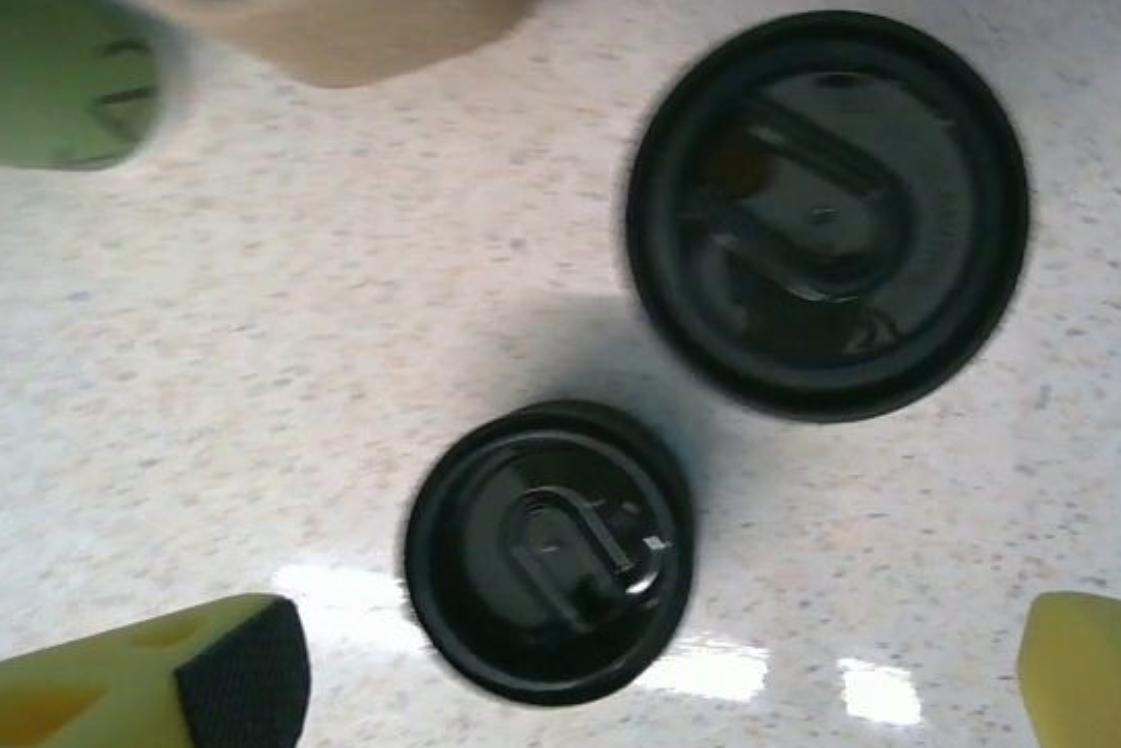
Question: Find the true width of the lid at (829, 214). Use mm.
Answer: 83 millimetres

